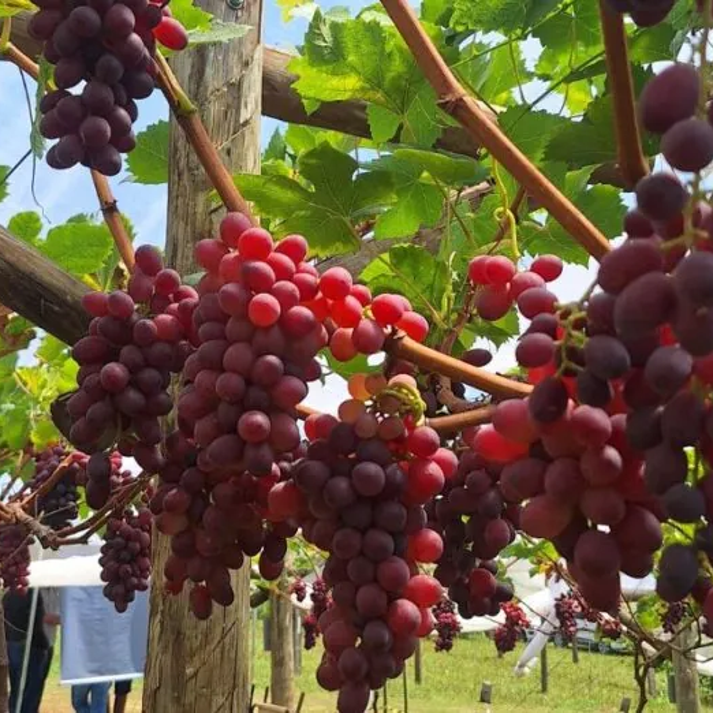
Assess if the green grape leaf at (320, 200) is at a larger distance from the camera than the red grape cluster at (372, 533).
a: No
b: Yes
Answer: b
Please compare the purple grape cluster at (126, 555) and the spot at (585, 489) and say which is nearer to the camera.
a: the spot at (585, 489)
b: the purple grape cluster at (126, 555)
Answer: a
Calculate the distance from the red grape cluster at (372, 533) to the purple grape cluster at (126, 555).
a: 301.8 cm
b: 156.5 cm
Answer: b
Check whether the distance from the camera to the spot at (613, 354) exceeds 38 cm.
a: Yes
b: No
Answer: a
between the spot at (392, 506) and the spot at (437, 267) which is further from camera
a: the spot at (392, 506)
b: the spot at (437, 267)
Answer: b
